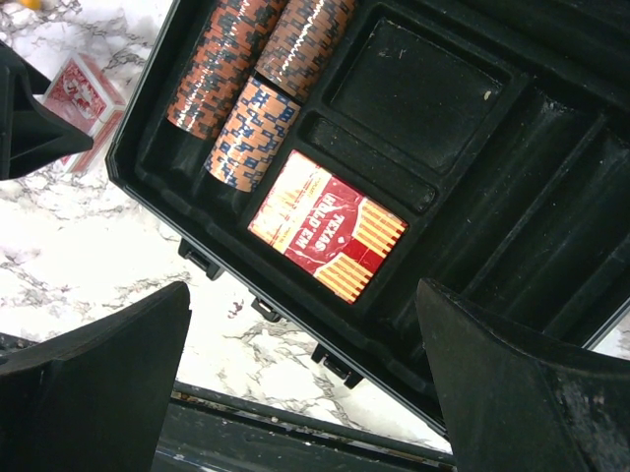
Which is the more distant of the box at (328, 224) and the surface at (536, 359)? That would be the box at (328, 224).
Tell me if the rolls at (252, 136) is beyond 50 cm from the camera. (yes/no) no
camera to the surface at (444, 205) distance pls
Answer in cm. Approximately 24 cm.
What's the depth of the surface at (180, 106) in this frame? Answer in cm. 26 cm.
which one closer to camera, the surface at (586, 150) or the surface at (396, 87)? The surface at (586, 150), by the look of it.
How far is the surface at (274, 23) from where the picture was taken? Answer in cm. I'd say 25 cm.
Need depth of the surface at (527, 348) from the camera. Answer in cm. Depth: 8 cm.
